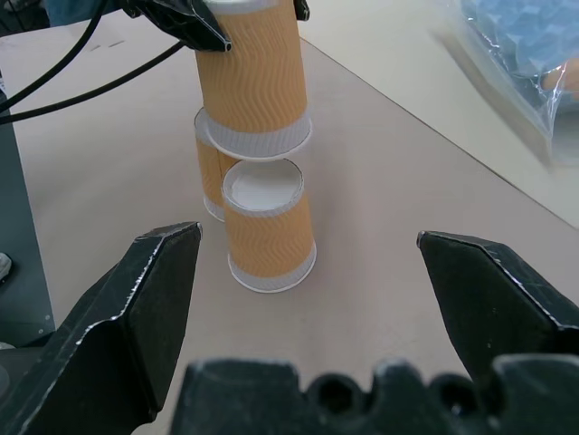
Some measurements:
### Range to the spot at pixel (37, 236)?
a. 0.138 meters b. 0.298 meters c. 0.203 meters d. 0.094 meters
b. 0.298 meters

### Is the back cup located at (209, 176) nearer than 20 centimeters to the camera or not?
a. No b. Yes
a. No

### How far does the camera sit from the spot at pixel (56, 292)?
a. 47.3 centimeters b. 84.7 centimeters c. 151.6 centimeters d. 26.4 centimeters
d. 26.4 centimeters

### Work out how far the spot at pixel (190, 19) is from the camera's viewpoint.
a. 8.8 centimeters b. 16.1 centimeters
b. 16.1 centimeters

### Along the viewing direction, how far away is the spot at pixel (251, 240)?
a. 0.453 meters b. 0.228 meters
b. 0.228 meters

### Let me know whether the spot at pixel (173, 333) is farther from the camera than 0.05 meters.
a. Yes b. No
a. Yes

